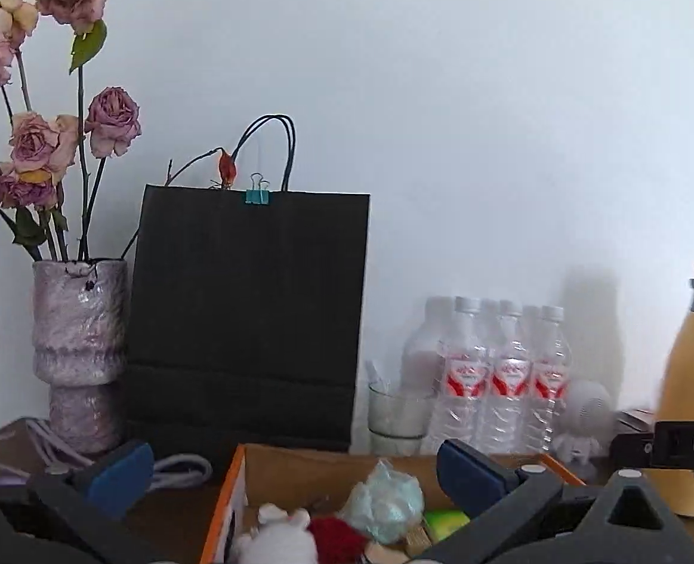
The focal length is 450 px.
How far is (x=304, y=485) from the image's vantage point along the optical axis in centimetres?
39.7

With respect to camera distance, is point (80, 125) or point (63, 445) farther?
point (63, 445)

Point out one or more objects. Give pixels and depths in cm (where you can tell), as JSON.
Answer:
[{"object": "teal binder clip", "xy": [258, 197], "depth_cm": 45.8}, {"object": "white plush toy", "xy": [280, 537], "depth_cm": 26.9}, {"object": "black paper bag", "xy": [247, 316], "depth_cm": 44.7}, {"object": "white cable", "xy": [179, 465]}, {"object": "crumpled pale green bag", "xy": [385, 501], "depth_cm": 34.6}]

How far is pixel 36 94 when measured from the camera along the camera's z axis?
514 millimetres

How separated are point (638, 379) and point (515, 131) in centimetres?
42.6

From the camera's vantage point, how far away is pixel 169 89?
535mm

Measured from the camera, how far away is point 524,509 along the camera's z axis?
0.072 meters

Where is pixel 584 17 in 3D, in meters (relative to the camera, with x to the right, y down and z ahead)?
(0.407, -0.451, 0.574)

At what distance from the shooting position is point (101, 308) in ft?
1.466

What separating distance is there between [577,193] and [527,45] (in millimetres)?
234

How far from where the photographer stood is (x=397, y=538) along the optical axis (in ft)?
1.106

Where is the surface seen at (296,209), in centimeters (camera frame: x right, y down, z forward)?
(-5.1, -7.5, 45.5)

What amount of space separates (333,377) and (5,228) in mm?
531

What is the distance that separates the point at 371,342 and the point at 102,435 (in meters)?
0.359

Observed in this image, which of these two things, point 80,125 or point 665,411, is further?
point 665,411

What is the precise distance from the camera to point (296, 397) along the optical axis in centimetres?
44.7

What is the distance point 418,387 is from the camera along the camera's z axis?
55.5cm

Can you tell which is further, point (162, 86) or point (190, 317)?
point (162, 86)
